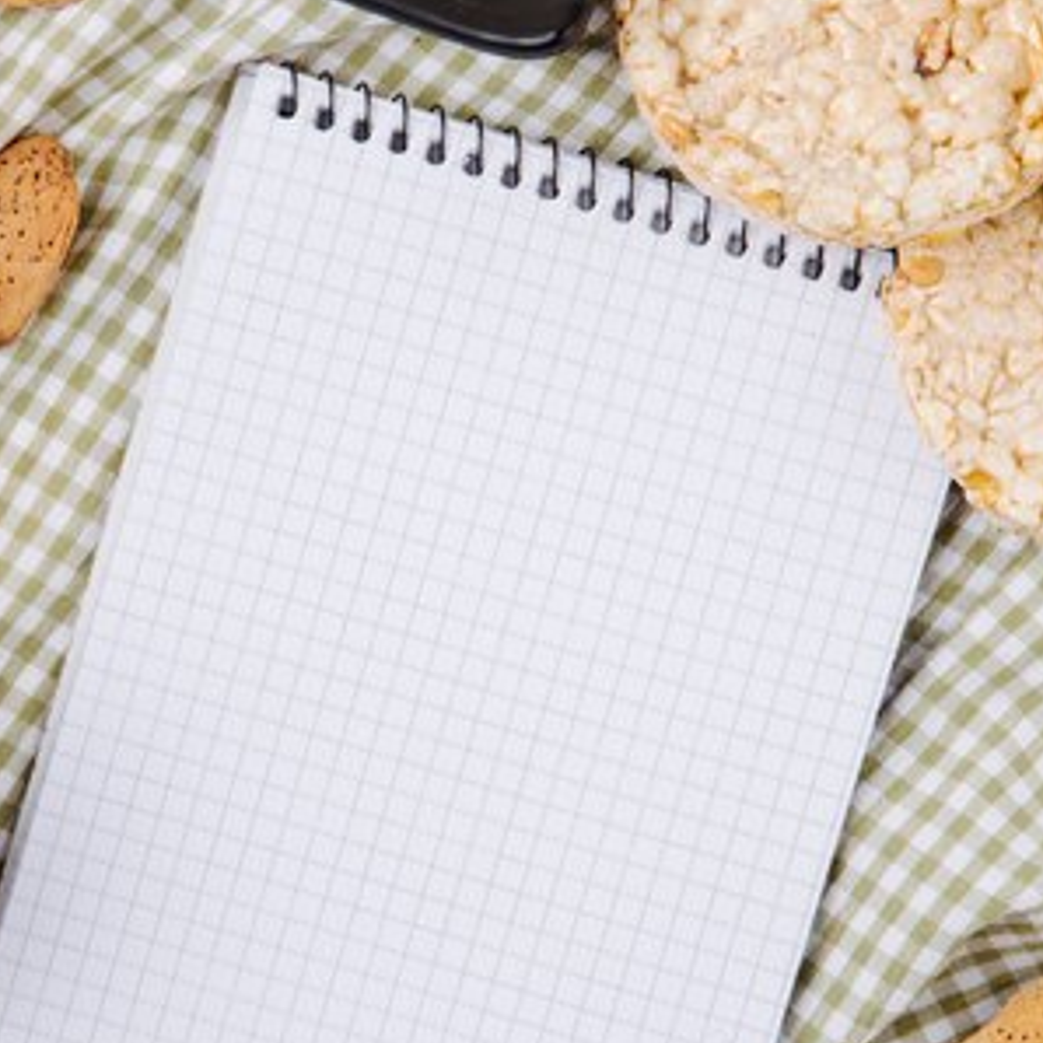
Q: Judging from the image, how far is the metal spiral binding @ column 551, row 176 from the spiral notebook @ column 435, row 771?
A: ~0.101 meters
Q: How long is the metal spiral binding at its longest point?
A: ~0.105 meters
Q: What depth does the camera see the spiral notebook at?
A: ~0.605 meters
